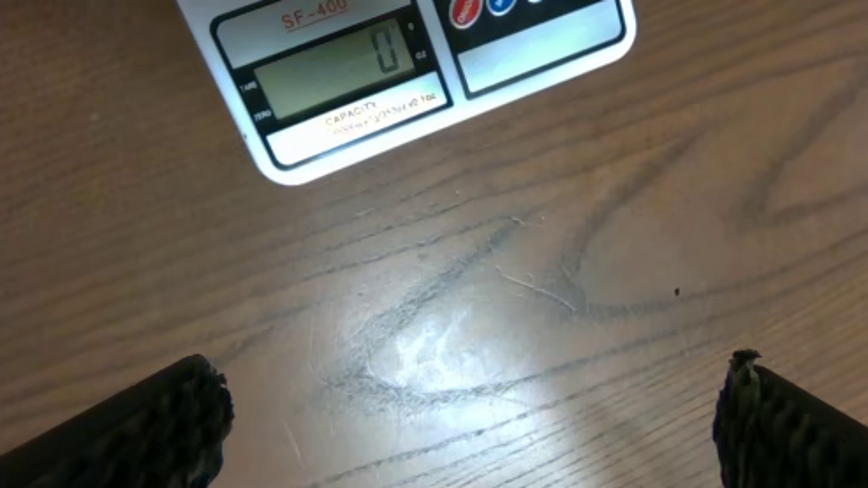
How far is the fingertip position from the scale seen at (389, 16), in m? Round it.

0.14

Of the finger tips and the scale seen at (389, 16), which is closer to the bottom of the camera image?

the finger tips

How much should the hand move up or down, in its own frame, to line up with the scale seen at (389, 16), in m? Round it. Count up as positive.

0.04

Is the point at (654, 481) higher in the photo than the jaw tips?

no

